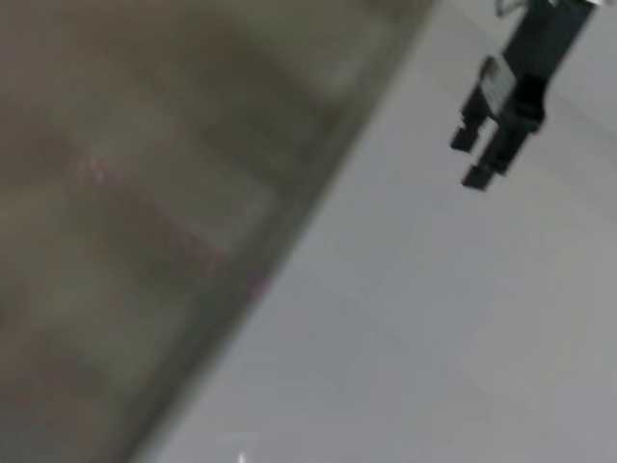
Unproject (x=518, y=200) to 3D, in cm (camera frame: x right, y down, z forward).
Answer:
(14.5, -2.3, 41.9)

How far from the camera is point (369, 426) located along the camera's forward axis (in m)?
0.366

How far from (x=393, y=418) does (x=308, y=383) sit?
2.35 inches

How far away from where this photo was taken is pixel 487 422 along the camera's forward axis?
387 millimetres

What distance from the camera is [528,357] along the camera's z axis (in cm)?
40.3

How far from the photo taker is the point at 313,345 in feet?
1.199

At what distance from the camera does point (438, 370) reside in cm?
38.5

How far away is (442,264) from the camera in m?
0.397

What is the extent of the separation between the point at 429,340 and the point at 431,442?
6.3 cm

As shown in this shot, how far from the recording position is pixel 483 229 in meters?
0.409

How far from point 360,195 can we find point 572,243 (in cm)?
16.4

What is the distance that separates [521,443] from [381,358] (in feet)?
0.366

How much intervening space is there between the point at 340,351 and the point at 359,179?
0.371 ft

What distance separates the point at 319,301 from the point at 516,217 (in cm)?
15.7

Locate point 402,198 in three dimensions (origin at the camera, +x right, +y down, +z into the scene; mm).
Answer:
(59, -24, 396)

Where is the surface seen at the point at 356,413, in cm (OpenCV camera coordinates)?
(2.6, 11.3, 36.6)

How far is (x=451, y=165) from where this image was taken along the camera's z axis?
0.409 metres

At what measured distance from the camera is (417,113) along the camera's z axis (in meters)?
0.406
